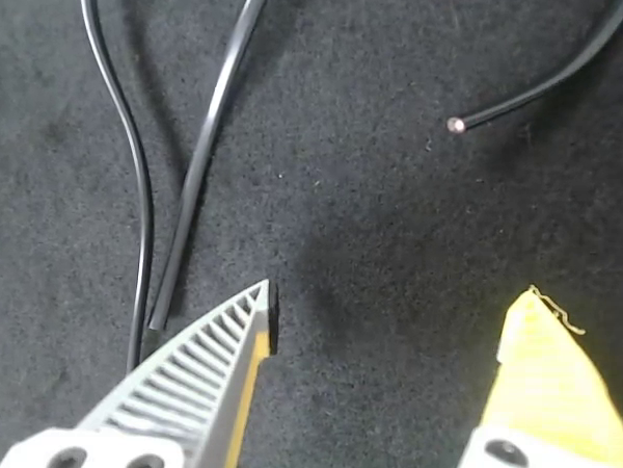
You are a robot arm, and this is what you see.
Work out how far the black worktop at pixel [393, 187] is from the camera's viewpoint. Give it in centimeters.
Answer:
Around 13.8cm.
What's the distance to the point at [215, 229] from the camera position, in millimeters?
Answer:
The camera is 151mm from the point at [215, 229].
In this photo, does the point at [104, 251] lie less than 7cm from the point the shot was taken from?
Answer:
no
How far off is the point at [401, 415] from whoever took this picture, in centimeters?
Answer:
Somewhere near 14.0cm.
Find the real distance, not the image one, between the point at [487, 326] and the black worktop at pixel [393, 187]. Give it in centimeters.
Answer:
They're about 4.7cm apart.
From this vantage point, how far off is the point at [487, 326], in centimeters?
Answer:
About 13.4cm.
